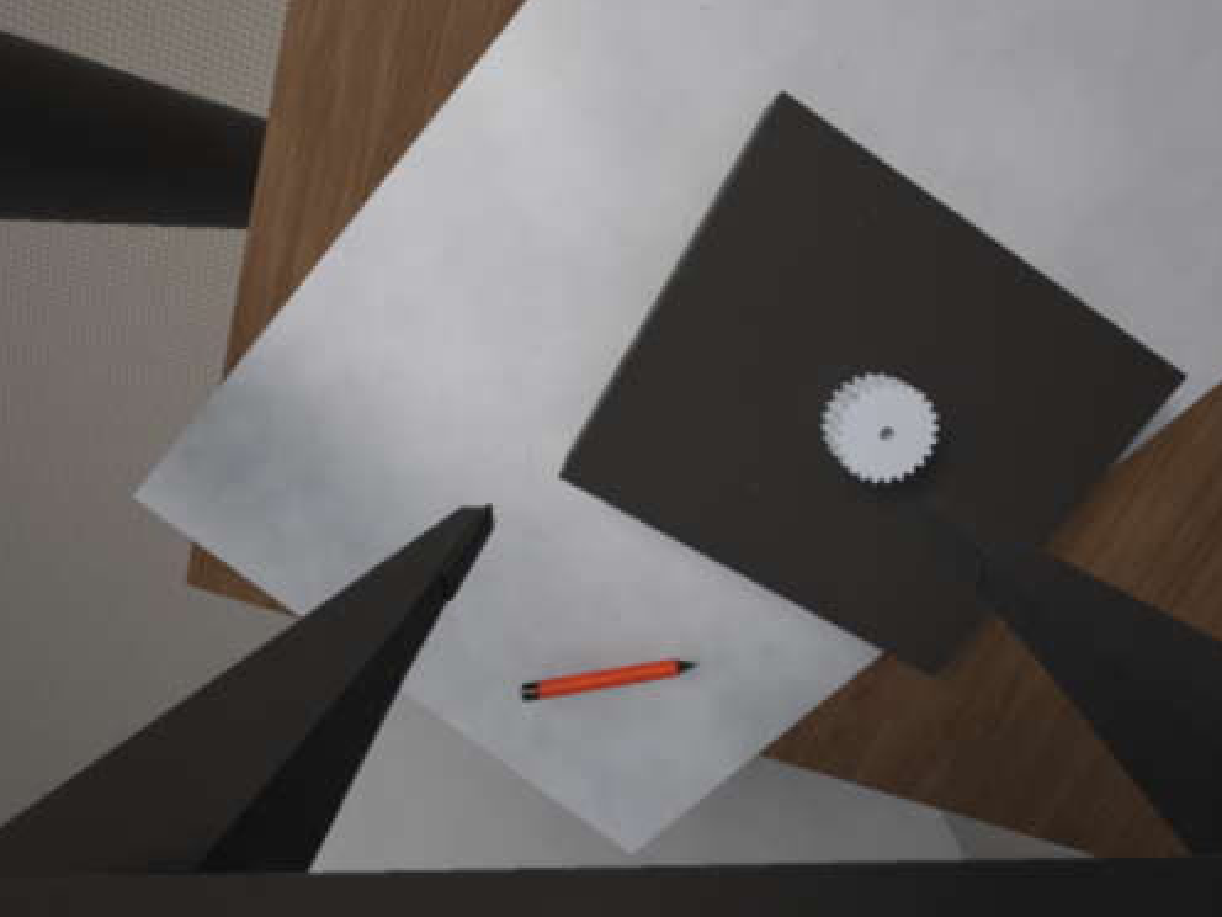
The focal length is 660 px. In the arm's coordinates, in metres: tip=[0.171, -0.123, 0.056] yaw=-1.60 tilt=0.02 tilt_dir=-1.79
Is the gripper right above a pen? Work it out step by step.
Pen: pixel (604, 679)
Where the gripper would land: (675, 393)
Error right in the picture ≈ -0.043 m
Error up in the picture ≈ -0.177 m
Picture right, in the arm's axes = (cos(yaw), sin(yaw)) = (cos(-1.60), sin(-1.60)) = (-0.029, -1.000)
Picture up, in the arm's axes = (-sin(yaw), cos(yaw)) = (1.000, -0.029)
Move = error right * picture right + error up * picture up = -0.043 * (-0.029, -1.000) + (-0.177) * (1.000, -0.029) = (-0.176, 0.048) m
Goal = tip + move = (0.171, -0.123) + (-0.176, 0.048) = (-0.005, -0.075) m
Length of the move = sqrt((-0.176)^2 + 0.048^2) = 0.182 m
Lined up (within 0.02 m)? 0.182 >= 0.02, so no
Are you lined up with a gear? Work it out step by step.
Gear: pixel (880, 427)
Where the gripper would land: (675, 393)
Error right in the picture ≈ 0.088 m
Error up in the picture ≈ -0.012 m
Picture right, in the arm's axes = (cos(yaw), sin(yaw)) = (cos(-1.60), sin(-1.60)) = (-0.029, -1.000)
Picture up, in the arm's axes = (-sin(yaw), cos(yaw)) = (1.000, -0.029)
Move = error right * picture right + error up * picture up = 0.088 * (-0.029, -1.000) + (-0.012) * (1.000, -0.029) = (-0.015, -0.088) m
Goal = tip + move = (0.171, -0.123) + (-0.015, -0.088) = (0.156, -0.211) m
Length of the move = sqrt((-0.015)^2 + (-0.088)^2) = 0.089 m
Lined up (within 0.02 m)? 0.089 >= 0.02, so no
